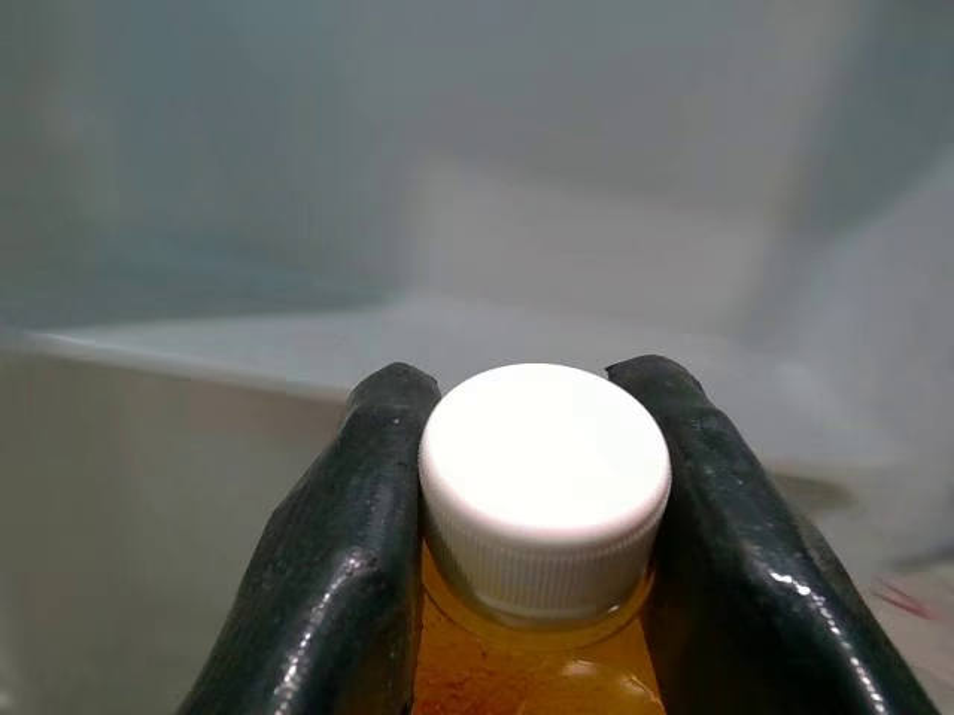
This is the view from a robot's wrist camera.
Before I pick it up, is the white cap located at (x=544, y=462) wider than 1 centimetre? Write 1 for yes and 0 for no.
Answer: 1
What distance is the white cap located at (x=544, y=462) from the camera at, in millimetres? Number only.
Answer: 64
